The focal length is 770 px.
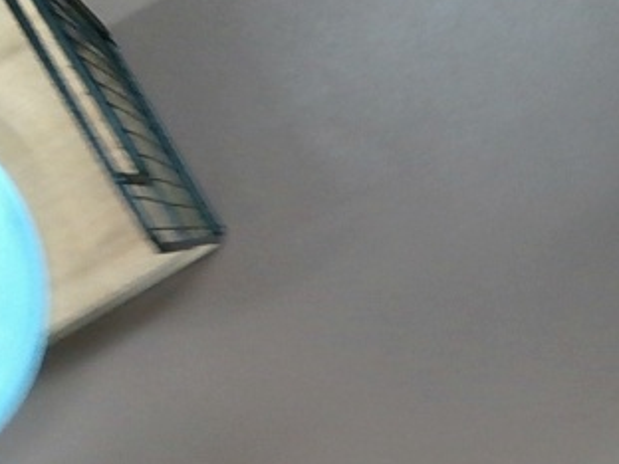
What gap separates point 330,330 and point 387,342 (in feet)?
0.135

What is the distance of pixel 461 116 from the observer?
0.527m

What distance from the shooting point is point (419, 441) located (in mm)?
533

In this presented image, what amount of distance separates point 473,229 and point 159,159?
21.3 cm

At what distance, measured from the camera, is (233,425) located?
0.533m

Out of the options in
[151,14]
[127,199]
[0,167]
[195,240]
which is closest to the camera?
[127,199]

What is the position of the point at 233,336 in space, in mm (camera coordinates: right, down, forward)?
(-52, 72, 531)

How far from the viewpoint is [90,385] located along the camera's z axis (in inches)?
20.94

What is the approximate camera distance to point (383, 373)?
1.745ft

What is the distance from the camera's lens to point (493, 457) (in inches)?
21.00

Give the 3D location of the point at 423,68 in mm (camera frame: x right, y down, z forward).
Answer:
(78, -109, 526)

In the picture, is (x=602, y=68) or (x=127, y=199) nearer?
(x=127, y=199)

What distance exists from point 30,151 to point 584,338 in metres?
0.379

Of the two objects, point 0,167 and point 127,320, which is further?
point 127,320

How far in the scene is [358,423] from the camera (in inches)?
20.97

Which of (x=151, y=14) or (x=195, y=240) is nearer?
(x=195, y=240)

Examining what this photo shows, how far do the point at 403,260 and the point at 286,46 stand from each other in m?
0.163

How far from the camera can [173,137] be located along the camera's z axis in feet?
1.729

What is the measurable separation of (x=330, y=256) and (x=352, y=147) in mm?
75

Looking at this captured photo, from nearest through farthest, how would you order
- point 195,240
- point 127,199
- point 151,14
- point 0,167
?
point 127,199, point 0,167, point 195,240, point 151,14

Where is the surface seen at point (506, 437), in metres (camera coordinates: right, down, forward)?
(0.142, 0.148, 0.533)

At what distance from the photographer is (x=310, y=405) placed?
1.747 feet

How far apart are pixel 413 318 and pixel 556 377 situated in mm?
113
